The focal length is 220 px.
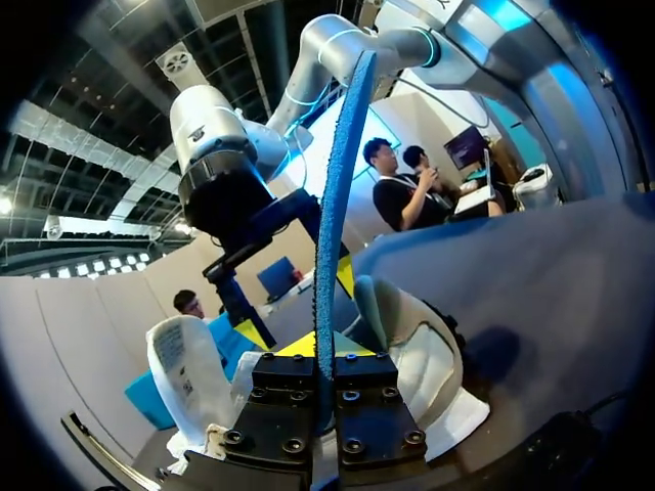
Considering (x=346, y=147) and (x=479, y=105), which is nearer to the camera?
(x=346, y=147)

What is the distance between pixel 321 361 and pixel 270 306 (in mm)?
1770

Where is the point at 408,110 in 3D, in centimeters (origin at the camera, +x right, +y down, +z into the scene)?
(104.0, -174.8, 215.8)

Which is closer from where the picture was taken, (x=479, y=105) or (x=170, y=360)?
(x=170, y=360)

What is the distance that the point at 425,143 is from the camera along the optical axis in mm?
2146

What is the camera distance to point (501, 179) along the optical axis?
1732mm

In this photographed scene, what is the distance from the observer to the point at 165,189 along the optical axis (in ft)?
13.637

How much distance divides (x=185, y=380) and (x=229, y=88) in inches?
204.39

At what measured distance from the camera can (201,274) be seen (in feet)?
8.102

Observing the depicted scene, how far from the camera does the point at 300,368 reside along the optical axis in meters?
0.076

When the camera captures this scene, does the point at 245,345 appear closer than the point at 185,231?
Yes

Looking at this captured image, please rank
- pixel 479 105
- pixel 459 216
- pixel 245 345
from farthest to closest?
pixel 479 105 → pixel 459 216 → pixel 245 345

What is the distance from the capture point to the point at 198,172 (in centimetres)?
12.9

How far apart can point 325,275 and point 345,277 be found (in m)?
0.097

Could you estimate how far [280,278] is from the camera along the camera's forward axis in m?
1.776

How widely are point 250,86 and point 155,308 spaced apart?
186.71 inches

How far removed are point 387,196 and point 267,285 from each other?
1.133 m

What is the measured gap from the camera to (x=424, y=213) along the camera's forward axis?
1215 mm

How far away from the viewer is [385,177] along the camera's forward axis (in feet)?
4.208

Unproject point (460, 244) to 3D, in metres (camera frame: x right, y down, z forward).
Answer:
(0.249, -0.010, 0.346)

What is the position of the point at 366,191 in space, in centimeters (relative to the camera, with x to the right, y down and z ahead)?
(40.0, -57.1, 203.0)

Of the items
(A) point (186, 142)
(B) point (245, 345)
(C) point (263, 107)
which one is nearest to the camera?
(A) point (186, 142)

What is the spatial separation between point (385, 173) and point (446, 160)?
60.12 inches
